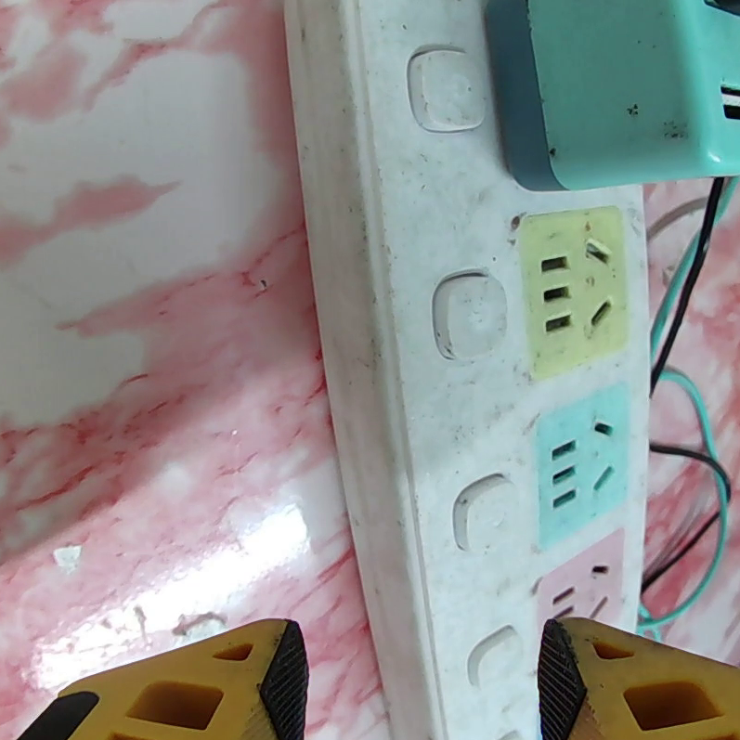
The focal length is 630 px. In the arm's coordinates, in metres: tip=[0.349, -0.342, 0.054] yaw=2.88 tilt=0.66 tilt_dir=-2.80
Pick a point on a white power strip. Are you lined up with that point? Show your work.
White power strip: pixel (485, 309)
Spot straight below the gripper: (269, 524)
Error right in the picture ~ 0.031 m
Error up in the picture ~ 0.048 m
Picture right, in the arm's axes = (cos(yaw), sin(yaw)) = (cos(2.88), sin(2.88)) = (-0.966, 0.259)
Picture up, in the arm's axes = (-sin(yaw), cos(yaw)) = (-0.259, -0.966)
Move = error right * picture right + error up * picture up = 0.031 * (-0.966, 0.259) + 0.048 * (-0.259, -0.966) = (-0.042, -0.038) m
New position = tip + move = (0.349, -0.342) + (-0.042, -0.038) = (0.307, -0.380) m
Length of the move = sqrt((-0.042)**2 + (-0.038)**2) = 0.057 m
Lined up (within 0.02 m)? 0.057 >= 0.02, so no
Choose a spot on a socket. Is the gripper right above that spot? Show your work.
Socket: pixel (571, 253)
Spot straight below the gripper: (269, 524)
Error right in the picture ~ 0.056 m
Error up in the picture ~ 0.058 m
Picture right, in the arm's axes = (cos(yaw), sin(yaw)) = (cos(2.88), sin(2.88)) = (-0.966, 0.259)
Picture up, in the arm's axes = (-sin(yaw), cos(yaw)) = (-0.259, -0.966)
Move = error right * picture right + error up * picture up = 0.056 * (-0.966, 0.259) + 0.058 * (-0.259, -0.966) = (-0.069, -0.042) m
New position = tip + move = (0.349, -0.342) + (-0.069, -0.042) = (0.280, -0.384) m
Length of the move = sqrt((-0.069)**2 + (-0.042)**2) = 0.081 m
Lined up (within 0.02 m)? 0.081 >= 0.02, so no
